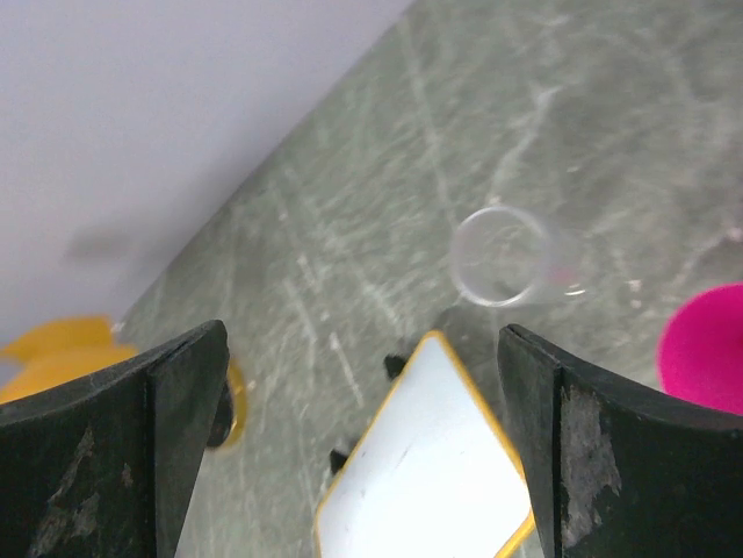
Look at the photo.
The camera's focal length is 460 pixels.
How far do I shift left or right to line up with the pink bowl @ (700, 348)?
6.9 inches to the right.

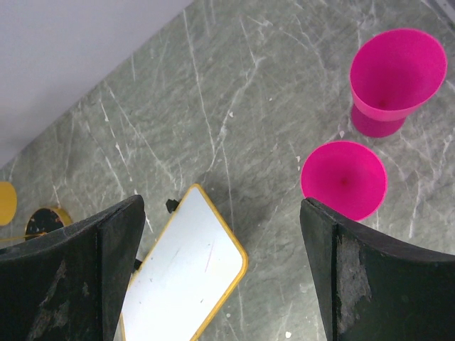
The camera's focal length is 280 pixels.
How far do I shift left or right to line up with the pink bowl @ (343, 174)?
5.9 inches to the right.

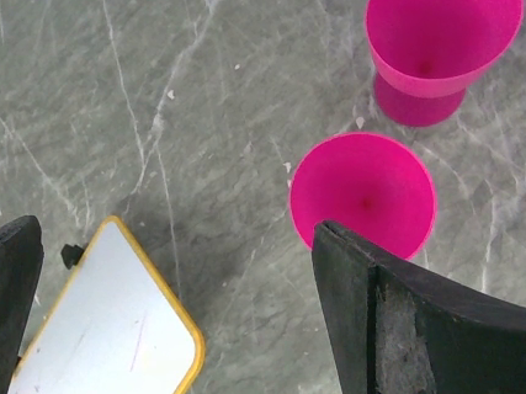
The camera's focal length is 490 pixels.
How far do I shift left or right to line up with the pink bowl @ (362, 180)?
5.0 inches to the right.

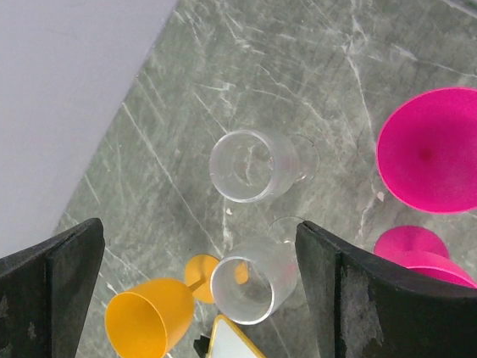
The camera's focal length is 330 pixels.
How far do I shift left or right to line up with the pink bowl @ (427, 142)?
8.2 inches to the right.

